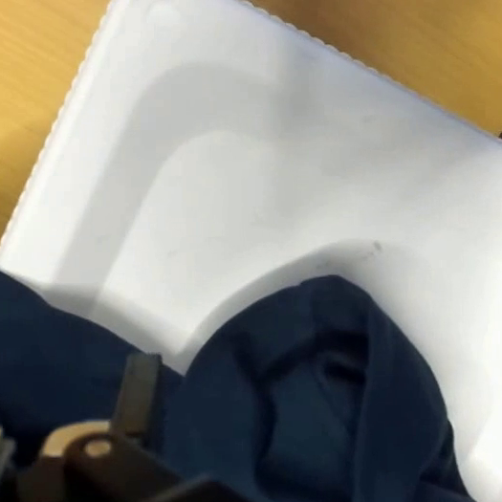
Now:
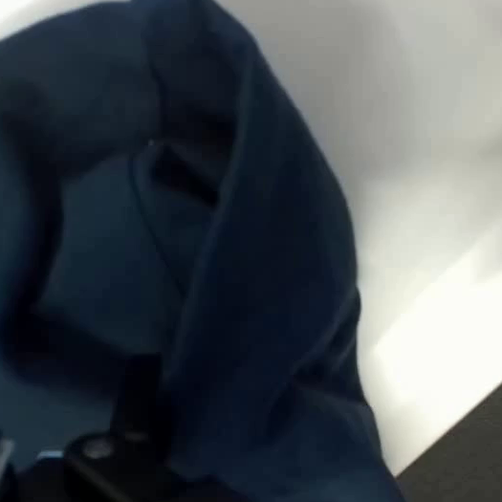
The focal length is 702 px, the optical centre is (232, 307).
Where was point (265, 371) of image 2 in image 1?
[411, 481]
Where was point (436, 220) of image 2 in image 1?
[490, 374]
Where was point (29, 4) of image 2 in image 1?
[240, 299]
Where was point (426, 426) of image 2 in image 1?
out of view
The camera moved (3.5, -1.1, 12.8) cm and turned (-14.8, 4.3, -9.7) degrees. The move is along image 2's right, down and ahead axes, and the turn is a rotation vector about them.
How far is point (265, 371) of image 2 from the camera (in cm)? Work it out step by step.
In image 1: (411, 481)
Lens distortion: small
Corrected for the turn = (411, 481) rotated by (14.8, -4.3, 9.7) degrees = (336, 318)
Parallax in x = 336 - 265 = 71 px
Pixels from centre = 336 - 232 = 104 px
Depth = (focal length · move right - pixels from centre · move ahead) / parallax = (702 · 3.5 - 104 · 12.8) / 71 = (2457 - 1331.2) / 71 = 1125.8 / 71 = 15.9 cm
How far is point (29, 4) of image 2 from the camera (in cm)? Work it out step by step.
In image 1: (240, 299)
Lens distortion: small
Corrected for the turn = (240, 299) rotated by (14.8, -4.3, 9.7) degrees = (204, 111)
Parallax in x = 204 - 29 = 175 px
Pixels from centre = 204 - 232 = -28 px
Depth = (focal length · move right - pixels from centre · move ahead) / parallax = (702 · 3.5 - (-28) · 12.8) / 175 = (2457 - (-358.4)) / 175 = 2815.4 / 175 = 16.1 cm
